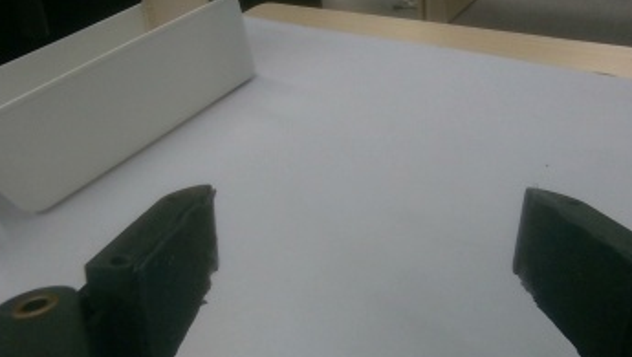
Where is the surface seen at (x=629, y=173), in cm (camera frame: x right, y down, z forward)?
(20.3, -0.4, 25.0)

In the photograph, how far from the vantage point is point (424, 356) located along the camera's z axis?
0.20m

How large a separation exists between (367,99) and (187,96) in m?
0.18

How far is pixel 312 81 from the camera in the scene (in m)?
0.42

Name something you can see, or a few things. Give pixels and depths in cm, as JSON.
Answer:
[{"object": "white bin", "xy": [98, 97], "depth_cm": 34.0}]

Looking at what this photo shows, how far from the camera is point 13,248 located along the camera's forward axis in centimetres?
32.5

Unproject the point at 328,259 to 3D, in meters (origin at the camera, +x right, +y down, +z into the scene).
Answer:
(0.008, 0.051, 0.253)

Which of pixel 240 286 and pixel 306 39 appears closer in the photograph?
pixel 240 286

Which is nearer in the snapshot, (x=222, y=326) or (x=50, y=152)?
(x=222, y=326)

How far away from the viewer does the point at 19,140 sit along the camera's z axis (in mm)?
311

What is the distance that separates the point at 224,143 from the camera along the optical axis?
14.56 inches

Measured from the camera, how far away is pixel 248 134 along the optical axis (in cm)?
37.4

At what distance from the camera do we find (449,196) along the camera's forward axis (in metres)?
0.27

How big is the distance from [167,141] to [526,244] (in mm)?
360

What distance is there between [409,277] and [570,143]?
16.1 cm

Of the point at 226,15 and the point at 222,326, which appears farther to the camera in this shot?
the point at 226,15

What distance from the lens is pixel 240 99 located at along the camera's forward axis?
1.395 ft

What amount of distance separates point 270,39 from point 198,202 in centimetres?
47.7
